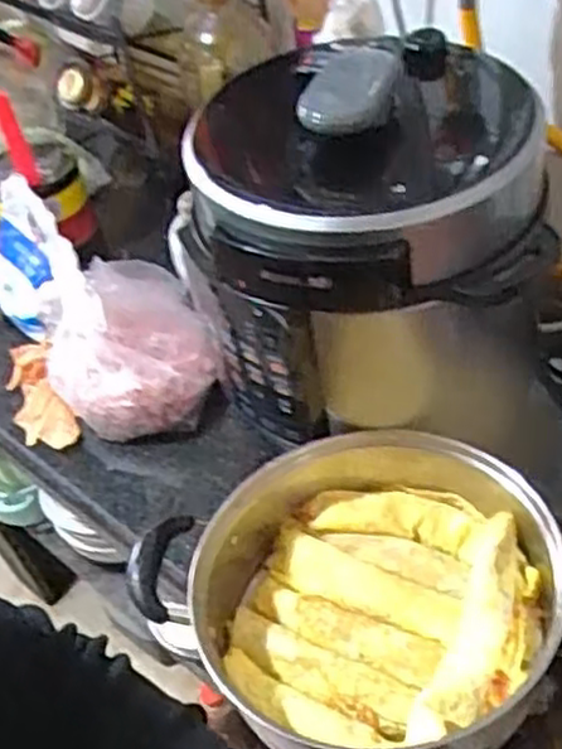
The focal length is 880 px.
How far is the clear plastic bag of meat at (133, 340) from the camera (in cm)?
81.9
